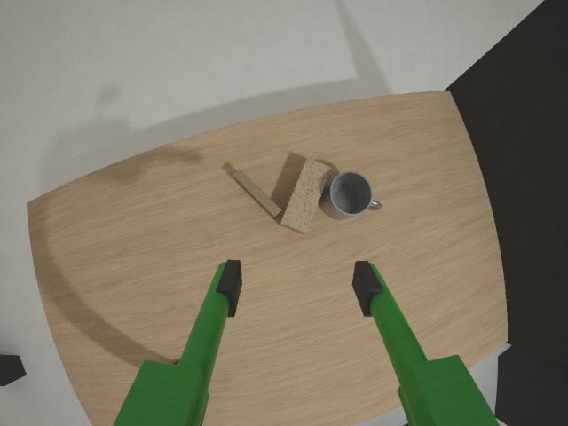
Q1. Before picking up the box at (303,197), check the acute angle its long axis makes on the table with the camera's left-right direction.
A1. about 68 degrees

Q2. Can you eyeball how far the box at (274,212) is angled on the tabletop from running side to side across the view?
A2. about 44 degrees

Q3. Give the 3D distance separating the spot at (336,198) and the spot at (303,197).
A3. about 10 centimeters

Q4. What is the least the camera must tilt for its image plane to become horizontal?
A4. about 7 degrees

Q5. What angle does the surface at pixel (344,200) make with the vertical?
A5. about 90 degrees

